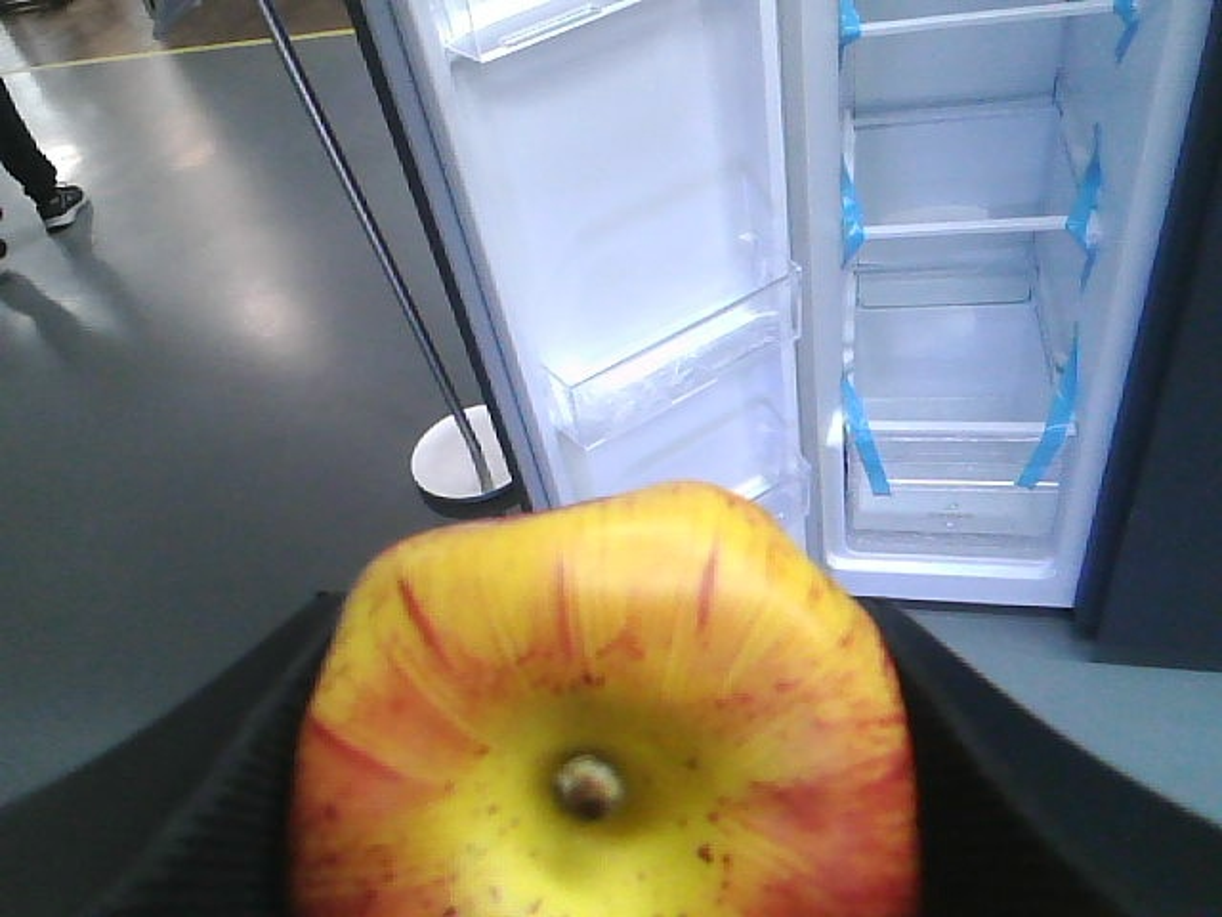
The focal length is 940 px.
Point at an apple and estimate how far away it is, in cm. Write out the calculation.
Pixel: (604, 707)
Opposite edges: (312, 700), (900, 700)
Apparent span = 900 - 312 = 588 px
Physical span ~ 5.6 cm
Depth = focal length * physical span / apparent span = 940 * 5.6 / 588 = 9.0 cm
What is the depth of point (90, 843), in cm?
6.7
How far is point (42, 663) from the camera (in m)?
1.774
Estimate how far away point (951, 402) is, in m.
1.371
